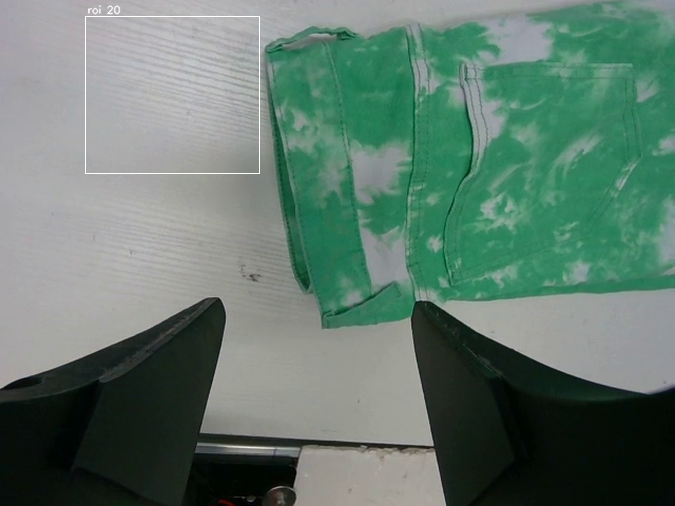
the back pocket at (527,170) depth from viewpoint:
29.3 centimeters.
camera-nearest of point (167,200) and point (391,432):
Point (167,200).
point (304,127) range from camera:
24.5 centimeters.
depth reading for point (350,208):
26.5 centimeters.
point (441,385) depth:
11.1 centimeters.
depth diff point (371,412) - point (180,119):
9.5 centimeters.
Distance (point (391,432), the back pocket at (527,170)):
24.7 centimeters.
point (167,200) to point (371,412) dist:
23.9 centimeters.
